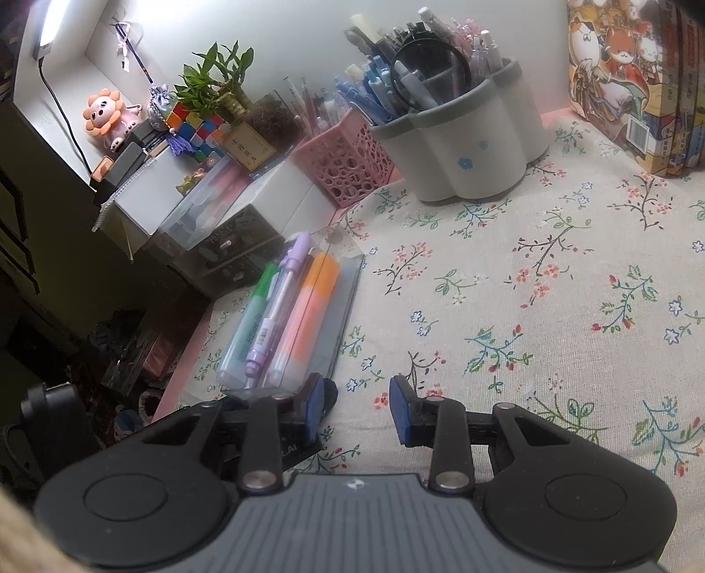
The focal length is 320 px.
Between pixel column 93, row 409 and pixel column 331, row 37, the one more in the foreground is pixel column 331, row 37.
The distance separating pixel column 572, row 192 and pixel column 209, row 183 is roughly 370 millimetres.
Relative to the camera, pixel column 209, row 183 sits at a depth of 342 millimetres.
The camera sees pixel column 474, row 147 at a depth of 212 millimetres.
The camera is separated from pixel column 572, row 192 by 196 millimetres.
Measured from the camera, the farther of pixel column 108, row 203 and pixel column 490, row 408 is pixel column 108, row 203.
